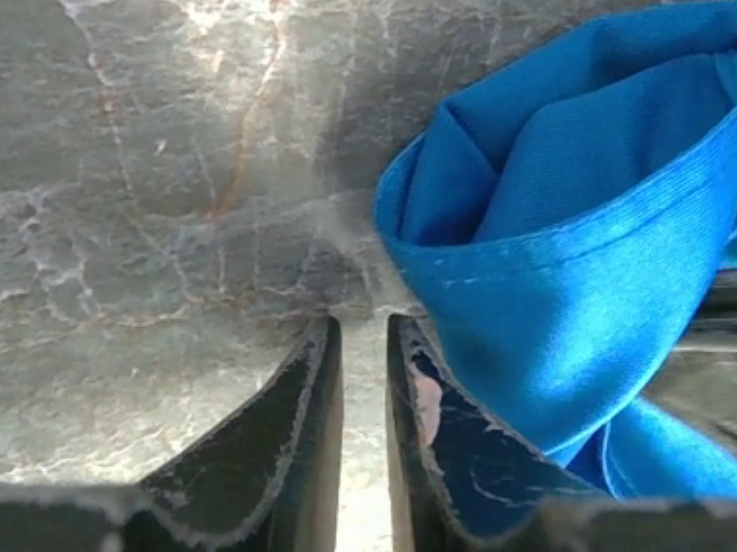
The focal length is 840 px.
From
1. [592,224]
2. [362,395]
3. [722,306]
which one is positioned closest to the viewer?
[592,224]

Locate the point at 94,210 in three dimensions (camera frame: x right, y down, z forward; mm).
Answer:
(-40, -10, 123)

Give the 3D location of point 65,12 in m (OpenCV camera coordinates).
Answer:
(-0.040, -0.035, 0.108)

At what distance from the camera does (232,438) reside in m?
0.094

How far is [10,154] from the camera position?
114 mm

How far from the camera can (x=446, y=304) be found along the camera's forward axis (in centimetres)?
12.4

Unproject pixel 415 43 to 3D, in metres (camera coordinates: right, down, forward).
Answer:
(0.007, -0.037, 0.132)

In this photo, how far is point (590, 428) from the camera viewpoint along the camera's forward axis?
0.430ft

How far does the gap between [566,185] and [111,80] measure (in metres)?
0.068

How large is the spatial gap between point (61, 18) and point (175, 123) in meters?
0.021

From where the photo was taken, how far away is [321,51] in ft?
0.414

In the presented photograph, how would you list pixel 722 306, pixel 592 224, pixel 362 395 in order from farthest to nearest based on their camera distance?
pixel 362 395
pixel 722 306
pixel 592 224

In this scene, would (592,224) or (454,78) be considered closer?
(592,224)

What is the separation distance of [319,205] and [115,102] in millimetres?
37

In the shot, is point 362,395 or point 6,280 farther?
point 362,395

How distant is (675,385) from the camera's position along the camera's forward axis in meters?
0.137

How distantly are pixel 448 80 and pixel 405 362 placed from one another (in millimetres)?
49

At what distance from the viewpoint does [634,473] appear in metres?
0.160

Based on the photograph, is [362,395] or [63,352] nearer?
[63,352]

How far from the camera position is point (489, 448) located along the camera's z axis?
0.089 metres

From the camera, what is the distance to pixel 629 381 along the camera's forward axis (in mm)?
128

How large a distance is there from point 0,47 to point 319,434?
6.5cm
